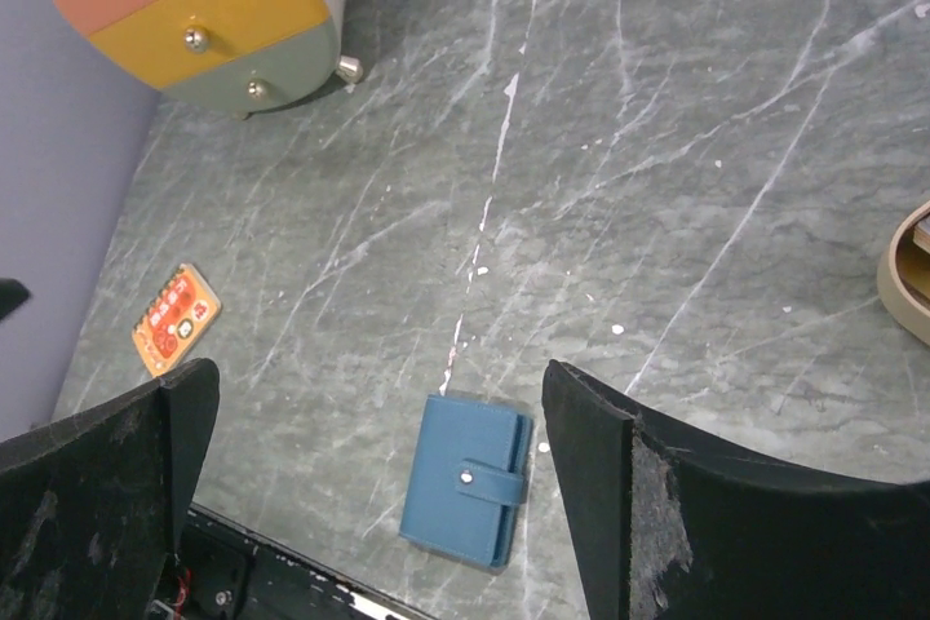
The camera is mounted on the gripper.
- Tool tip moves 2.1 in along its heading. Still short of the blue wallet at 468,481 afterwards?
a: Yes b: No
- a
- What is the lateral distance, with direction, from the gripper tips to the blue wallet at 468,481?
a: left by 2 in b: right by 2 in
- b
